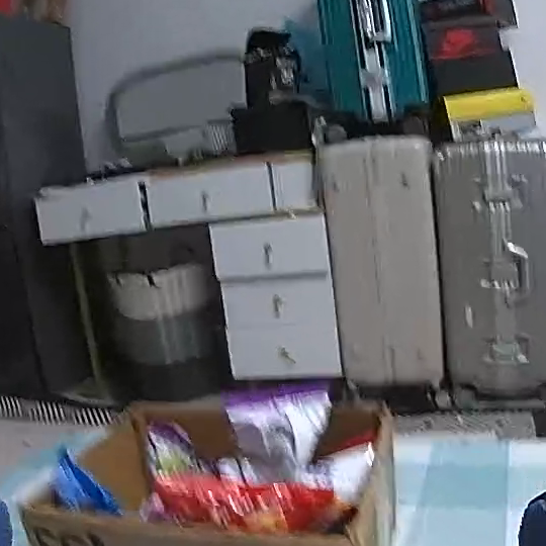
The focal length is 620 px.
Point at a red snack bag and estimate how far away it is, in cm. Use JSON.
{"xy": [194, 497], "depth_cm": 33.1}
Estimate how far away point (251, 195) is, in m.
1.92
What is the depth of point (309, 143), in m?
1.88
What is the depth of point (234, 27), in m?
2.26
